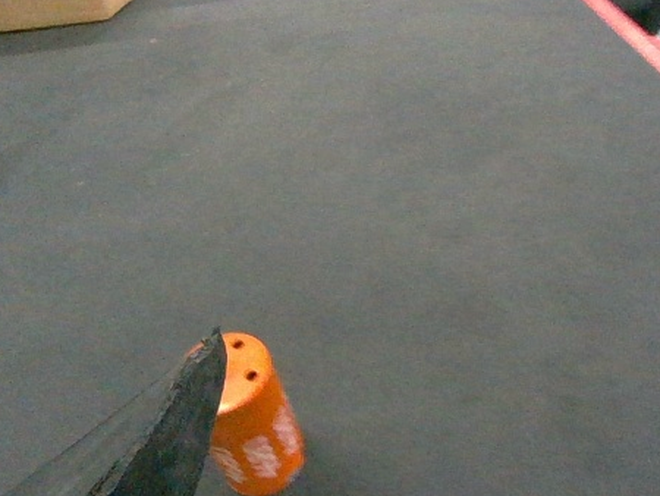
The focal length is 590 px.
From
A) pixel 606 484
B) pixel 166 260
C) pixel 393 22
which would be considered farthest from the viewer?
pixel 393 22

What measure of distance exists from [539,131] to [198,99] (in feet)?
1.349

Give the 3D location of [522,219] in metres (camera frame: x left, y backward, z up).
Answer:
(-0.152, -0.452, 0.022)

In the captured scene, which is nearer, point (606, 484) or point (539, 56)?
point (606, 484)

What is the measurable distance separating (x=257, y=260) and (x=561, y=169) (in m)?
0.271

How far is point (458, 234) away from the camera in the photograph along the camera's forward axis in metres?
0.450

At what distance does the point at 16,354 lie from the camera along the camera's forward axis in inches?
16.92

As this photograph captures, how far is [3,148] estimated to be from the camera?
27.69 inches

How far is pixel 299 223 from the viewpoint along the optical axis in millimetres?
494

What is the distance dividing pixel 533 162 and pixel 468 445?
0.956 feet

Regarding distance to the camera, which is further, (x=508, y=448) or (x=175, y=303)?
(x=175, y=303)

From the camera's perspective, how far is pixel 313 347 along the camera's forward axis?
38.7 cm

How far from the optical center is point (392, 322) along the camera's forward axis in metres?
0.392

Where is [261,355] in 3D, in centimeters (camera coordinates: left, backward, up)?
(3.1, -28.2, -5.0)

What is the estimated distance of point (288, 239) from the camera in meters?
0.480

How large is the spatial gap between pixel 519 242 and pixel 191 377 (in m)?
0.378

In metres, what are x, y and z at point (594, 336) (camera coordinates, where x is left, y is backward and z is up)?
(-0.164, -0.353, -0.055)

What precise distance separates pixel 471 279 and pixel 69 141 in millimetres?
503

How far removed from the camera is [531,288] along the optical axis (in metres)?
0.393

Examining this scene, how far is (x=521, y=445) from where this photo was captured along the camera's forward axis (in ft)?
1.009

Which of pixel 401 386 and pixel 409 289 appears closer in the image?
pixel 401 386

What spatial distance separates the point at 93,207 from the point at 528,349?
41.6cm

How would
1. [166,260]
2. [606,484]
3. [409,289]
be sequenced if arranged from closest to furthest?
[606,484] < [409,289] < [166,260]
